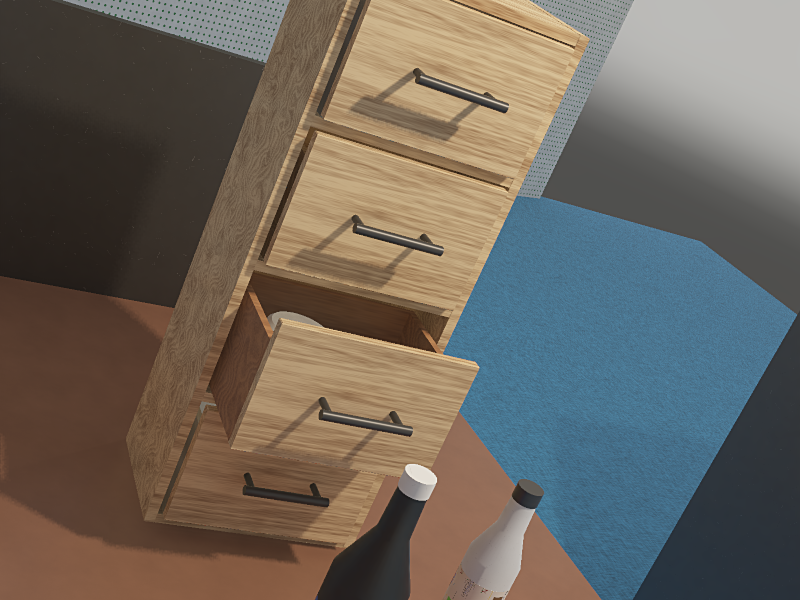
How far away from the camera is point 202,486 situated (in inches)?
52.36

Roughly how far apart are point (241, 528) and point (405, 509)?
0.397 metres

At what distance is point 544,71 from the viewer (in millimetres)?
1222

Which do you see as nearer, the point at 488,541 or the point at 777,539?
the point at 488,541

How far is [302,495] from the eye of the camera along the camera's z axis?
134.1 centimetres

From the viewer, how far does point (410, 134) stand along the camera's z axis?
1.208 meters

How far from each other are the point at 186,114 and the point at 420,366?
0.680m

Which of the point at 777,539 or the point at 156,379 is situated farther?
the point at 777,539

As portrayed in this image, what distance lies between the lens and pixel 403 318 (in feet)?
4.580

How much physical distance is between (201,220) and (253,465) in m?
0.579

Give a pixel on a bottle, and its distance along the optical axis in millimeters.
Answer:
[497,550], 1269 millimeters

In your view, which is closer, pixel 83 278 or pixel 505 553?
pixel 505 553

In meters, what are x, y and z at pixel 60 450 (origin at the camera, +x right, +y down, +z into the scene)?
(-0.396, 0.176, 1.399)

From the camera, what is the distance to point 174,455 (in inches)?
51.69

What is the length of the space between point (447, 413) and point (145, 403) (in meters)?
0.393

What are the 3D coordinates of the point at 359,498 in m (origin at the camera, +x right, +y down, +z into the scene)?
(-0.048, 0.233, 1.410)

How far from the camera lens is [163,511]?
134.4 centimetres

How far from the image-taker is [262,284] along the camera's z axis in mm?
1316
